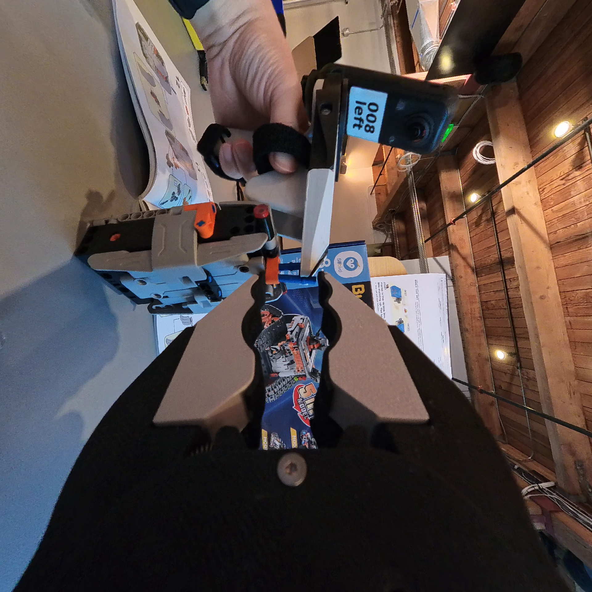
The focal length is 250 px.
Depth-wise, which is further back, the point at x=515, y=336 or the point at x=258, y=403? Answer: point at x=515, y=336
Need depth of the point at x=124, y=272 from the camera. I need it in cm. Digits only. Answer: 14.8
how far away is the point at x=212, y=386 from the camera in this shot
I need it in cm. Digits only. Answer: 7.1
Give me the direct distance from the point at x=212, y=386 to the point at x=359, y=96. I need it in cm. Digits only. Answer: 23.2
